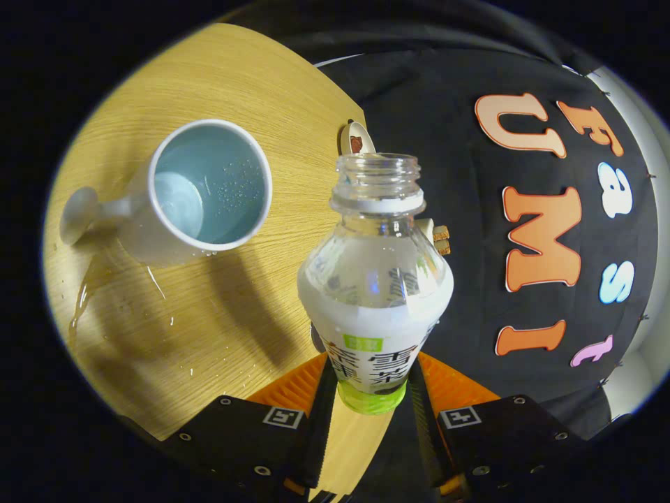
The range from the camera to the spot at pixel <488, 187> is 56 centimetres.
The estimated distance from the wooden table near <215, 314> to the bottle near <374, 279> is 19 centimetres.
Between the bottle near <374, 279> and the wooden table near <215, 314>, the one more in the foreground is the bottle.
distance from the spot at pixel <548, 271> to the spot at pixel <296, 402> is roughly 80 centimetres
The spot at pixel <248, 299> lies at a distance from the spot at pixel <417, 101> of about 85 centimetres.
